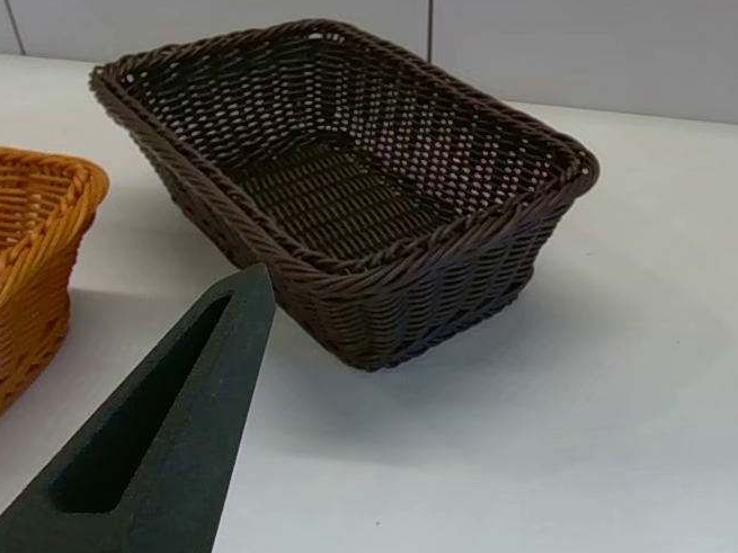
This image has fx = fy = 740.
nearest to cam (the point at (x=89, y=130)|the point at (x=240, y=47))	the point at (x=240, y=47)
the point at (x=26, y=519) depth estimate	3.0 inches
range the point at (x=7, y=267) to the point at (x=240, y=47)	11.2 inches
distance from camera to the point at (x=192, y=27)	29.3 inches
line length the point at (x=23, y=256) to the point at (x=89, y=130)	13.2 inches
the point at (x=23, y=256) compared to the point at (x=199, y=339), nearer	the point at (x=199, y=339)
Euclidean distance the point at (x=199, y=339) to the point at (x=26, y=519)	1.5 inches
